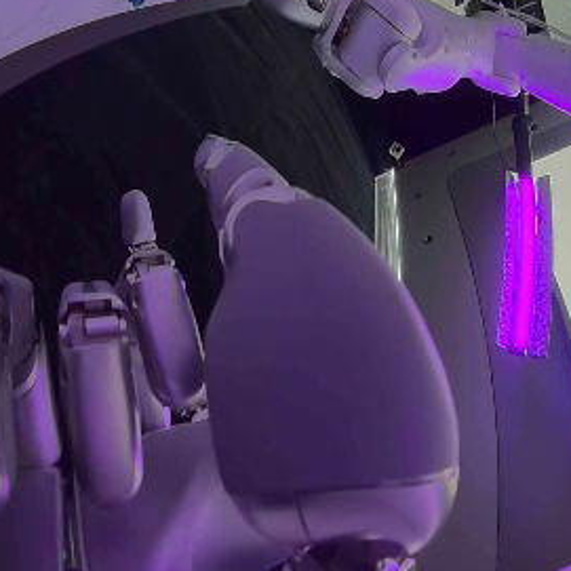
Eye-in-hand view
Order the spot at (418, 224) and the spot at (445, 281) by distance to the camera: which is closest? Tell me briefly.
The spot at (445, 281) is closer to the camera.
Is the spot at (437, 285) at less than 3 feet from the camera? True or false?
False.
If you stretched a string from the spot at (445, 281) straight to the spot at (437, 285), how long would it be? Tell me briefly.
Straight line: 0.2 feet.
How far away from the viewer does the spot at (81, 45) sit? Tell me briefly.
0.8 feet from the camera.
